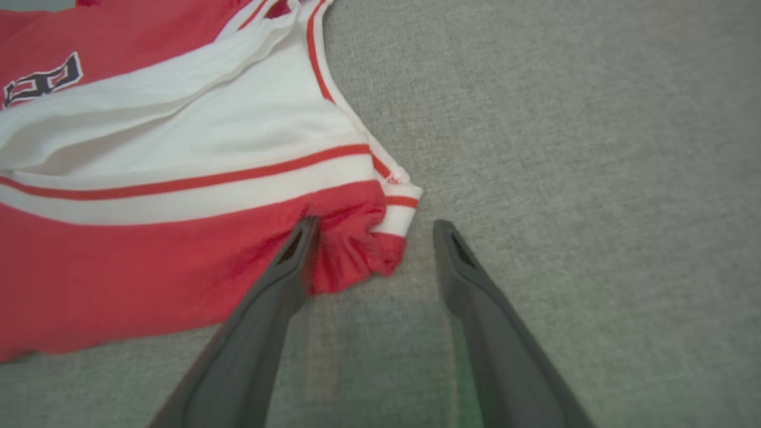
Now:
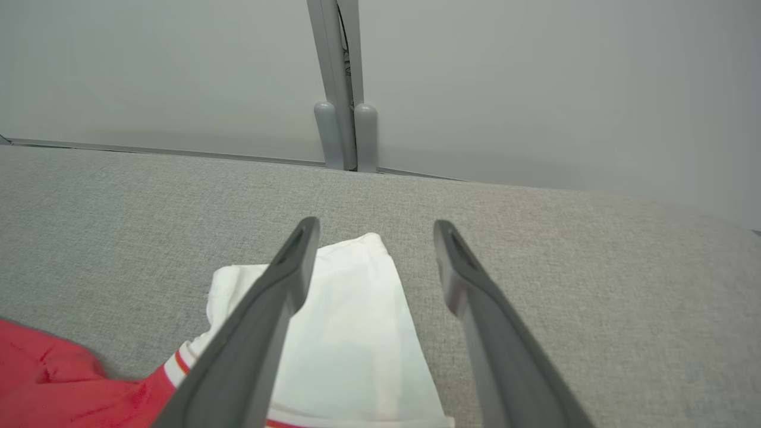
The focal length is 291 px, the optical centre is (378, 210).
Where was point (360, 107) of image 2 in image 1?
out of view
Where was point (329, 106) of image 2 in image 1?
out of view
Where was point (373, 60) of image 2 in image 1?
out of view
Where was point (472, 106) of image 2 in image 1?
out of view
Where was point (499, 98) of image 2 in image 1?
out of view
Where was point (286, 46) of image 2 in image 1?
out of view
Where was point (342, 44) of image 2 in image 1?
out of view
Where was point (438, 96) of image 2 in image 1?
out of view
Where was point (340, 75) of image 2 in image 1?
out of view
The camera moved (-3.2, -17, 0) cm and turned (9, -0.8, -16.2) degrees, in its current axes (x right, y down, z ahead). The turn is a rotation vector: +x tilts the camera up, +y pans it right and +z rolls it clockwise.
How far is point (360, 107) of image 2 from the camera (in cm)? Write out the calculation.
Match in image 1: out of view, so can't triangulate
Depth by eye ~ 48.4 cm
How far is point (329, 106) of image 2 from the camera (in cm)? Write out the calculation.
Match in image 1: out of view, so can't triangulate
Depth by eye ~ 49.0 cm
